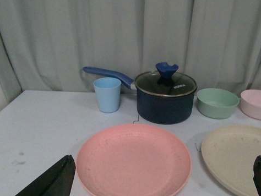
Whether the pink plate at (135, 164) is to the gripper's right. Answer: no
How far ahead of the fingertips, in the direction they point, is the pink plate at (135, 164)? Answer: 26.0cm
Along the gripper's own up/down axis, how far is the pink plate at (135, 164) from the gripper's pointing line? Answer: 25.4cm down
